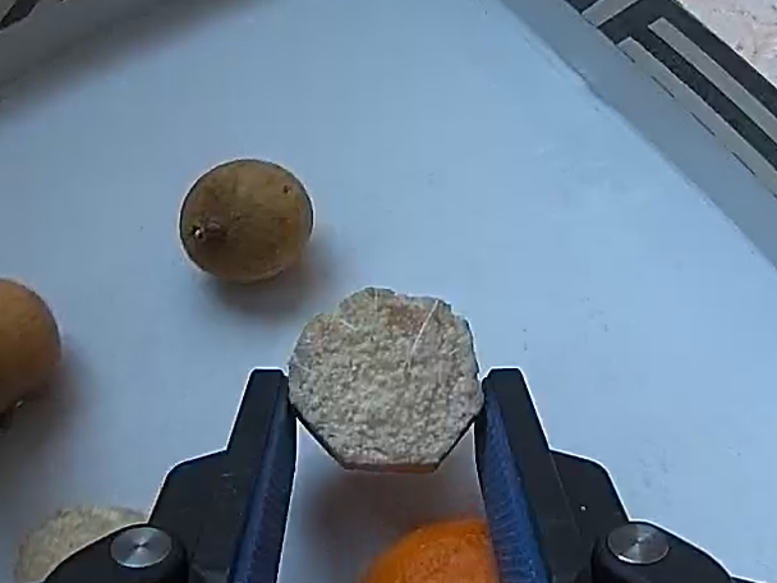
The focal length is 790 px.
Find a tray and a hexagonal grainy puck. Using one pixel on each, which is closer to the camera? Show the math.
Tray: at (509, 128), depth ≈ 17.6 cm
Hexagonal grainy puck: at (381, 371), depth ≈ 11.4 cm
Depths: 11.4 < 17.6
Answer: hexagonal grainy puck
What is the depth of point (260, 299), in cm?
15.4
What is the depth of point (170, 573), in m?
0.074
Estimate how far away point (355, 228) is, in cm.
16.3
